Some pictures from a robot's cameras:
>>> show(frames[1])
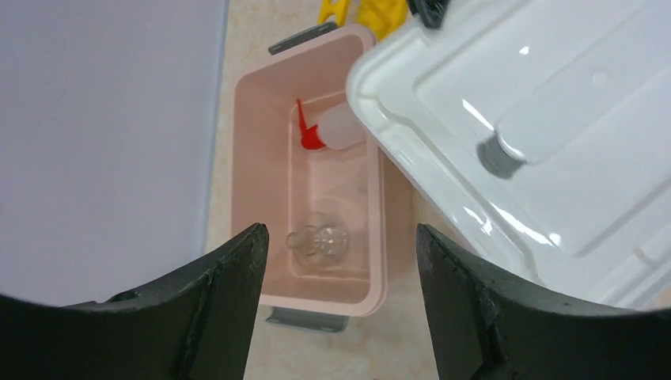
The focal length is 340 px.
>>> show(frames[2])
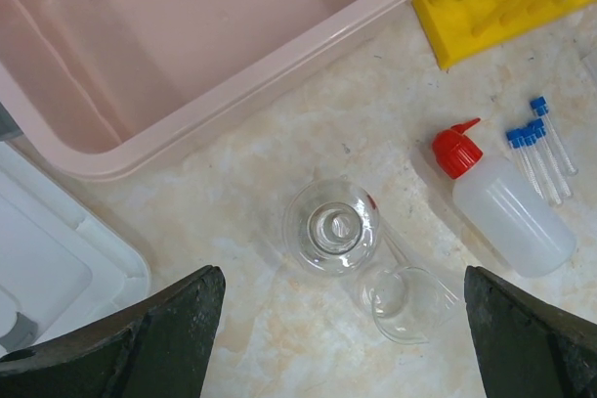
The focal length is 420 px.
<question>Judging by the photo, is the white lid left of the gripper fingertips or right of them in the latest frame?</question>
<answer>left</answer>
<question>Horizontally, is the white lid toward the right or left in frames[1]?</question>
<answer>right</answer>
